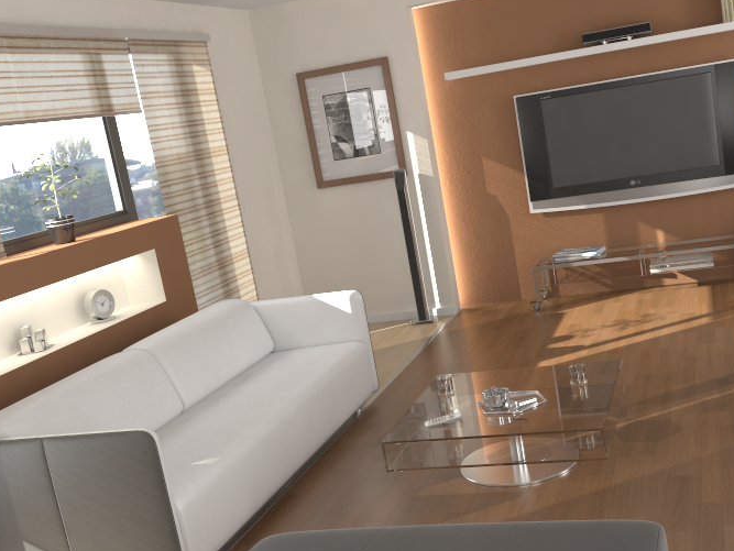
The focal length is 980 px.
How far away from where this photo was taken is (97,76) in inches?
220

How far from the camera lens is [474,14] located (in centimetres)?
725

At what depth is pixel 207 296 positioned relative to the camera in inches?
253

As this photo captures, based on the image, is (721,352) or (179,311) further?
(179,311)

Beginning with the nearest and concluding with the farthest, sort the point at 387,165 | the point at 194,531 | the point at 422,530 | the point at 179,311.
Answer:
the point at 422,530
the point at 194,531
the point at 179,311
the point at 387,165

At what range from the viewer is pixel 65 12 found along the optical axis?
5.43 meters

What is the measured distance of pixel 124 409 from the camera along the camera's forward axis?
4289 millimetres

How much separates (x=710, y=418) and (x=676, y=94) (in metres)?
3.20

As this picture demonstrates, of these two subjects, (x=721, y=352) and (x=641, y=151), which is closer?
(x=721, y=352)

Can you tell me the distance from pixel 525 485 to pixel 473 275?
12.4ft

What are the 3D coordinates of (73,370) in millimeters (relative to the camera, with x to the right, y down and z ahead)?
(-1461, 474, 4955)

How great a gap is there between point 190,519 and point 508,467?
4.58 feet

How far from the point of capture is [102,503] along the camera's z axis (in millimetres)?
3547

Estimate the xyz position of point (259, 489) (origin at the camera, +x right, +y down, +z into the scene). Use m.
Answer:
(-0.45, 0.90, 4.08)

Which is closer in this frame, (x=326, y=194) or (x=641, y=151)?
(x=641, y=151)

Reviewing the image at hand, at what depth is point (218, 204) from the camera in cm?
672

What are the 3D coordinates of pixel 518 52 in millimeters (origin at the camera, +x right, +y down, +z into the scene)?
(1121, -1644, 7195)

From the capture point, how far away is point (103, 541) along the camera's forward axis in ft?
11.8

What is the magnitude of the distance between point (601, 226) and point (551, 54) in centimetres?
132

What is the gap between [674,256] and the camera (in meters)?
6.99

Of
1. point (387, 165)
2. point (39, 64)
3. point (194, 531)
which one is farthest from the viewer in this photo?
point (387, 165)

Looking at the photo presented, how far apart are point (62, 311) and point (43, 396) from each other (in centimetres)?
137

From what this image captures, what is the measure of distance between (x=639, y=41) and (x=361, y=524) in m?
4.30
